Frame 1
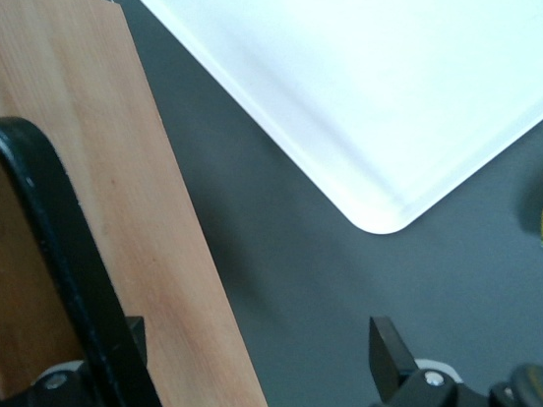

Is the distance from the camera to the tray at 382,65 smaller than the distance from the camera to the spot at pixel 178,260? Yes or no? no
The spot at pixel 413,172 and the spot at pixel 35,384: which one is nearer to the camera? The spot at pixel 35,384 is closest.
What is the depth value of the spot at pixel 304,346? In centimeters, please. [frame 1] Looks like 41.2 cm.
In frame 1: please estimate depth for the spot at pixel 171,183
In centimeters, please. I'd estimate 21.7 cm.
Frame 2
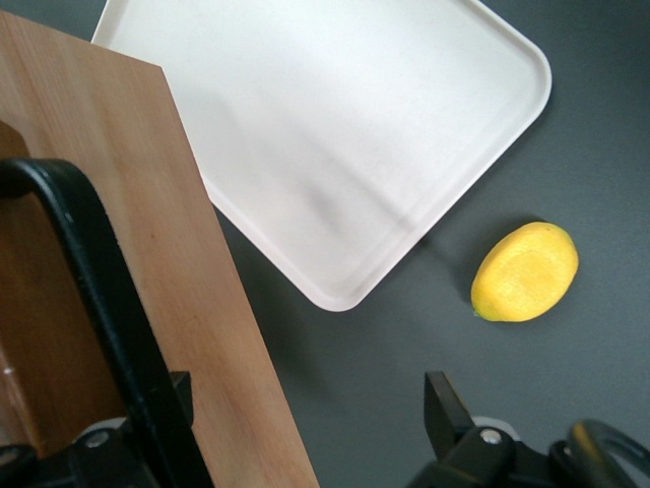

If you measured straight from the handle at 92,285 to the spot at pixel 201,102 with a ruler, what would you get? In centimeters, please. About 32.2 cm.
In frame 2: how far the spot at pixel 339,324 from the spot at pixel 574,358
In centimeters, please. Straight line: 19.8 cm.
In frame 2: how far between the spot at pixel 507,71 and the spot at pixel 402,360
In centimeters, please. About 25.4 cm apart.
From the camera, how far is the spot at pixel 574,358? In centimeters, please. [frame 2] It's 31.0 cm away.
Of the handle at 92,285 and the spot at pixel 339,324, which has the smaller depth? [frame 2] The handle at 92,285 is closest.
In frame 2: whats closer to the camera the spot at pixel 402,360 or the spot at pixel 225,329 The spot at pixel 225,329.
